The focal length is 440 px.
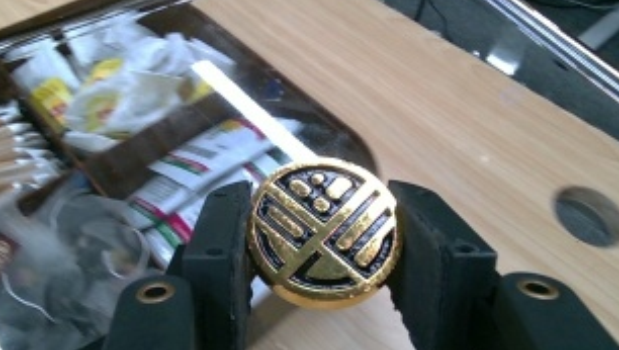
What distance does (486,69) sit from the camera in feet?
1.32

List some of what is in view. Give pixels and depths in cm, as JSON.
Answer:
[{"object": "sachets", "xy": [104, 83], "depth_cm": 26.5}]

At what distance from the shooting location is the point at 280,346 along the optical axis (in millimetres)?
240

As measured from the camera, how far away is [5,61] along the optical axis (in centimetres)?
28.4

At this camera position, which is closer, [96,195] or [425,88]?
[96,195]

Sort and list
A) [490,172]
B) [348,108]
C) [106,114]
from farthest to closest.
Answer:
1. [348,108]
2. [490,172]
3. [106,114]

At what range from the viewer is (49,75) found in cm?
28.3

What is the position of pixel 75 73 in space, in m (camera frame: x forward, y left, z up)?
(0.290, 0.160, 0.069)

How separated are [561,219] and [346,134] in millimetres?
173

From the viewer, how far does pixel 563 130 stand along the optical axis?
1.202ft

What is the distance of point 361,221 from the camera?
93 mm

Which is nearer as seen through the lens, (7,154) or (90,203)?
(90,203)

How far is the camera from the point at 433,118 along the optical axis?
0.36 metres

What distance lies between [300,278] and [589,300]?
0.869 feet

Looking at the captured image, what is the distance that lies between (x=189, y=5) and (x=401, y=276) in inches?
11.15

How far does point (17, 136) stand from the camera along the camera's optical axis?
0.832ft

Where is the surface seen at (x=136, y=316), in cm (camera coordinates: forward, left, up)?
(6.0, 2.5, -2.0)
